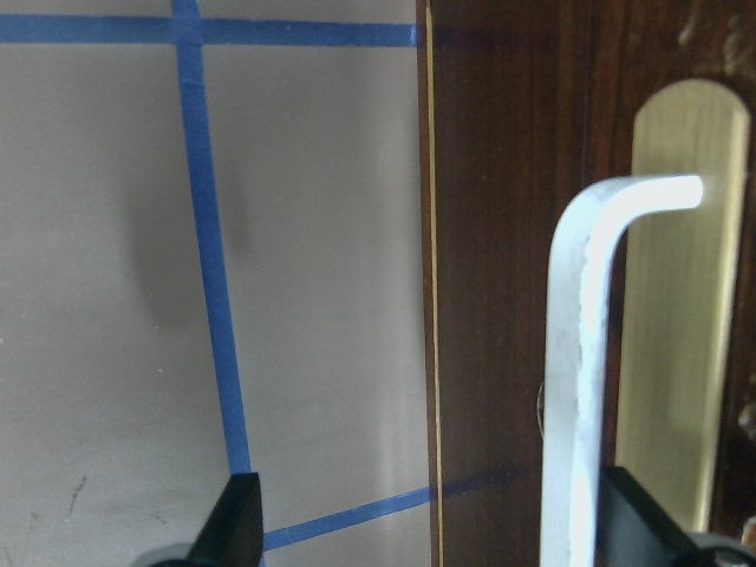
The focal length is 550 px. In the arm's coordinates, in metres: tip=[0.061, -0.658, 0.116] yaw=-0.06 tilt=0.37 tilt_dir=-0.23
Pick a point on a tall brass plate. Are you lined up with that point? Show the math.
Tall brass plate: at (685, 294)
Going straight down, the gripper lands at: (320, 363)
Offset right in the picture ≈ 0.050 m
Offset up in the picture ≈ 0.059 m
Picture right, in the arm's axes = (cos(yaw), sin(yaw)) = (cos(-0.06), sin(-0.06)) = (0.998, -0.060)
Picture up, in the arm's axes = (-sin(yaw), cos(yaw)) = (0.060, 0.998)
Move = offset right × picture right + offset up × picture up = 0.050 × (0.998, -0.060) + 0.059 × (0.060, 0.998) = (0.053, 0.056) m
Target = tip + move = (0.061, -0.658) + (0.053, 0.056) = (0.114, -0.602) m
Distance to move = √(0.053² + 0.056²) = 0.077 m
Lined up (within 0.02 m)? 0.077 ≥ 0.02, so no
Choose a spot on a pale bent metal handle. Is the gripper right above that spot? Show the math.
Pale bent metal handle: at (579, 354)
Going straight down, the gripper lands at: (320, 363)
Offset right in the picture ≈ 0.025 m
Offset up in the picture ≈ 0.045 m
Picture right, in the arm's axes = (cos(yaw), sin(yaw)) = (cos(-0.06), sin(-0.06)) = (0.998, -0.060)
Picture up, in the arm's axes = (-sin(yaw), cos(yaw)) = (0.060, 0.998)
Move = offset right × picture right + offset up × picture up = 0.025 × (0.998, -0.060) + 0.045 × (0.060, 0.998) = (0.028, 0.043) m
Target = tip + move = (0.061, -0.658) + (0.028, 0.043) = (0.089, -0.615) m
Distance to move = √(0.028² + 0.043²) = 0.051 m
Lined up (within 0.02 m)? 0.051 ≥ 0.02, so no
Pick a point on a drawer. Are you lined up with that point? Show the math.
Drawer: at (496, 294)
Going straight down, the gripper lands at: (320, 363)
Offset right in the picture ≈ 0.056 m
Offset up in the picture ≈ 0.042 m
Picture right, in the arm's axes = (cos(yaw), sin(yaw)) = (cos(-0.06), sin(-0.06)) = (0.998, -0.060)
Picture up, in the arm's axes = (-sin(yaw), cos(yaw)) = (0.060, 0.998)
Move = offset right × picture right + offset up × picture up = 0.056 × (0.998, -0.060) + 0.042 × (0.060, 0.998) = (0.058, 0.039) m
Target = tip + move = (0.061, -0.658) + (0.058, 0.039) = (0.119, -0.619) m
Distance to move = √(0.058² + 0.039²) = 0.070 m
Lined up (within 0.02 m)? 0.070 ≥ 0.02, so no
